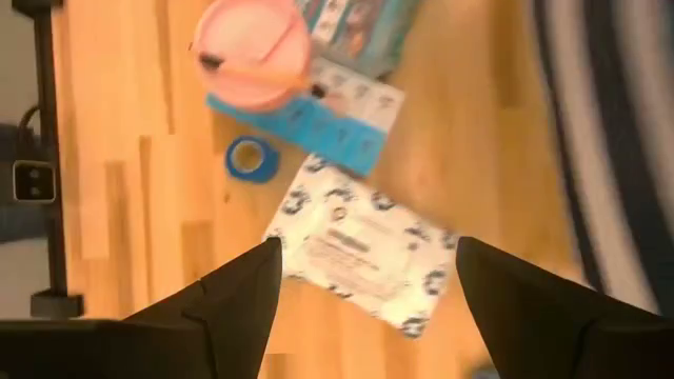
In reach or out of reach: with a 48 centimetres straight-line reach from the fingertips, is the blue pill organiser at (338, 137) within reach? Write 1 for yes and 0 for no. 1
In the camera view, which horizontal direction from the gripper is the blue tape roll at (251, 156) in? left
